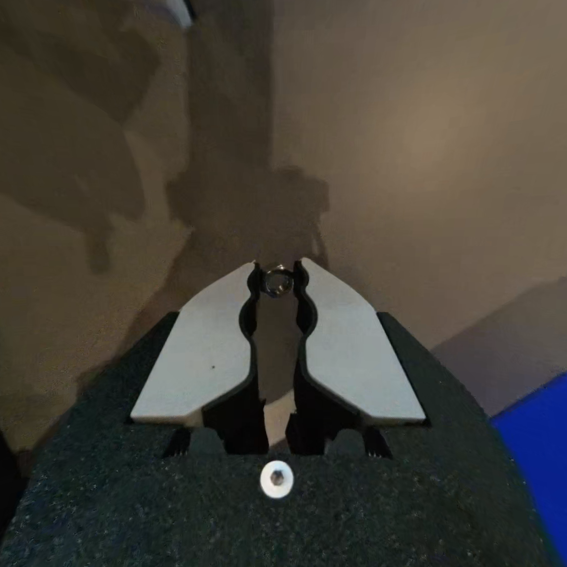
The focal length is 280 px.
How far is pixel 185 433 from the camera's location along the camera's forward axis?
6.0cm

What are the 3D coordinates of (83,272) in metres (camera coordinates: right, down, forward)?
(-0.119, -0.006, 0.162)

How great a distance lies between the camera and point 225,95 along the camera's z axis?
0.166 m

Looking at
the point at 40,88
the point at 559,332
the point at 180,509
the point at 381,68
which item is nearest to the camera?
the point at 180,509

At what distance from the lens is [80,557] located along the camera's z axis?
38mm

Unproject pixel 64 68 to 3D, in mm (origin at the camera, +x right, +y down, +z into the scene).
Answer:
(-122, -120, 153)

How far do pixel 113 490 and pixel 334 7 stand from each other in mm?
244

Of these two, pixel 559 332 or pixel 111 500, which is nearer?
pixel 111 500

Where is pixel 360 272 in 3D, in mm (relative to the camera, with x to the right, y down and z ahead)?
(51, -7, 185)

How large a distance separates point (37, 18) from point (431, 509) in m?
0.262

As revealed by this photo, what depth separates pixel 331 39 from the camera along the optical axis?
0.172 m

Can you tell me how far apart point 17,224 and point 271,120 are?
6.31 inches

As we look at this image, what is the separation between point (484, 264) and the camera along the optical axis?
0.196m

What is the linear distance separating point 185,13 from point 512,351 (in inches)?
10.27

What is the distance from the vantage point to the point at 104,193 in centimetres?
16.1

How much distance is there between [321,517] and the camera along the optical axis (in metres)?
0.043

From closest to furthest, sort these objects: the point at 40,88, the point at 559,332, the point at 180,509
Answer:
the point at 180,509 → the point at 40,88 → the point at 559,332

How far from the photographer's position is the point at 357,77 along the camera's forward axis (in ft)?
0.575

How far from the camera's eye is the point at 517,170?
0.194 metres

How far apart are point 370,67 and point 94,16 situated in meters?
0.161

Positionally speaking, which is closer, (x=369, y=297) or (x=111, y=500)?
(x=111, y=500)

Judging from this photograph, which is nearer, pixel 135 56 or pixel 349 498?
pixel 349 498

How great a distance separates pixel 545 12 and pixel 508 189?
0.375 feet
